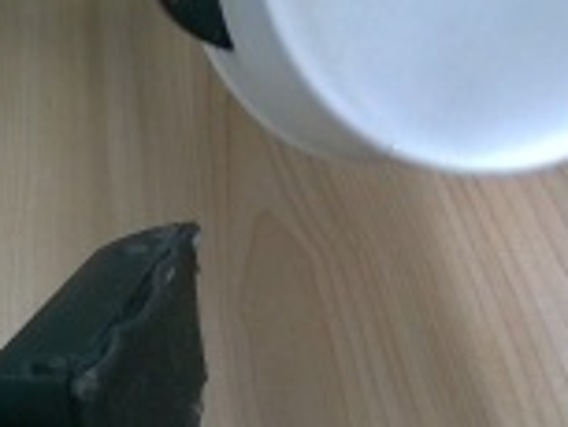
Estimate the distance between the camera and the spot at <31, 72>. [m]
0.323 m
The spot at <499, 414> — depth (m)?
0.189 m
farther from camera: the spot at <499, 213> or the spot at <102, 102>?
the spot at <102, 102>
Please tell me whether the spot at <94, 165> or the spot at <287, 402> is farther from the camera.
the spot at <94, 165>
Guess how far the spot at <146, 76> is from the lens. [m]
0.302 m
What is the distance between the spot at <102, 102> and the spot at <146, 76>, measured point to point (m)?
0.018 m
Next, the distance between the spot at <499, 213> and the spot at <94, 165>. [m]
0.138 m
